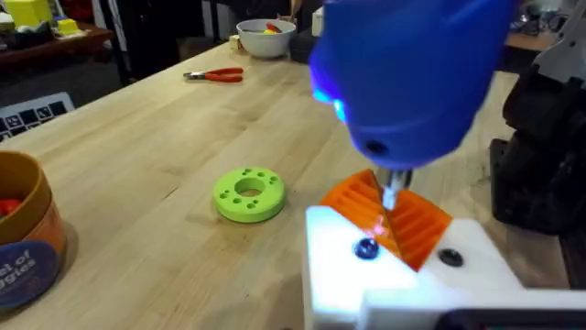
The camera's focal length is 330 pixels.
1. The point at (536, 118) closer than the point at (75, 44)? Yes or no?
Yes
2. whether the point at (231, 93) is farther from the viewer than the point at (525, 198)
Yes or no?
Yes
3. Checking: how far is the point at (268, 30) from my camera right now?
88.0 cm
